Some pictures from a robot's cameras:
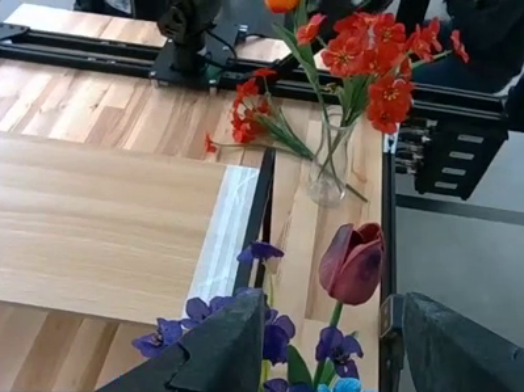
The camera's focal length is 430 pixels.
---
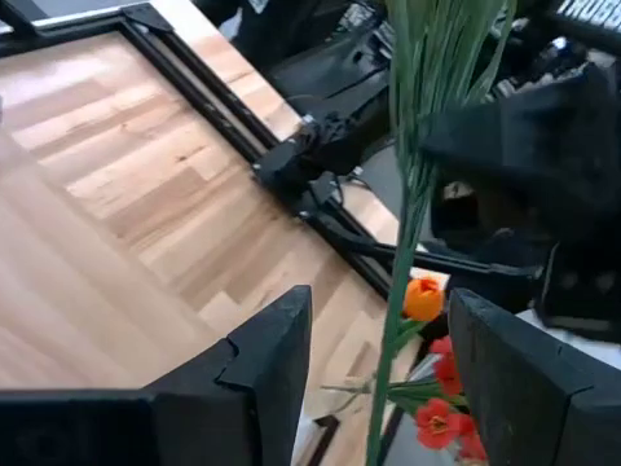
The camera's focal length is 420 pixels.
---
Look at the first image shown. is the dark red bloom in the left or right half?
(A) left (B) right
B
